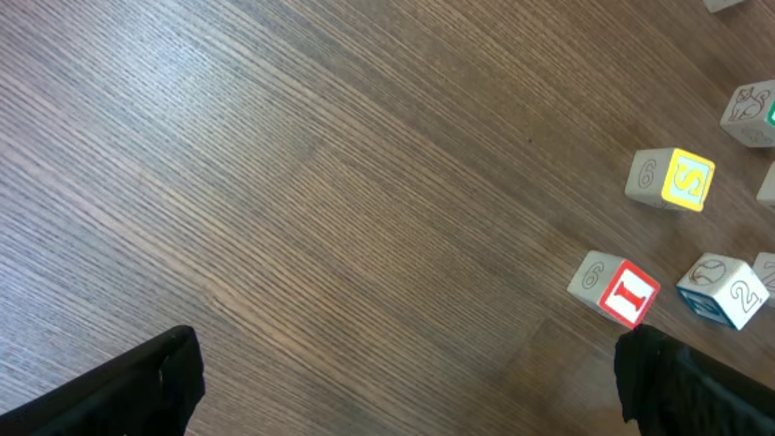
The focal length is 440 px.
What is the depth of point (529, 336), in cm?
25.8
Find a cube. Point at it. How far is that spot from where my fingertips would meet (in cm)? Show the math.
Where the fingertips would meet: at (413, 349), depth ≈ 9.5 cm
Cube: at (723, 292), depth ≈ 25.2 cm
Forward = object depth - fingertip depth = 25.2 - 9.5 = 15.7 cm
Right of the fingertips ≈ 17.8 cm
Down from the fingertips ≈ 2.3 cm
Total distance = sqrt(forward^2 + right^2 + down^2) = sqrt(15.7^2 + 17.8^2 + 2.3^2) = 23.8 cm
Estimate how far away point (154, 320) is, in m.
0.213
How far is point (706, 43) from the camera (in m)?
0.281
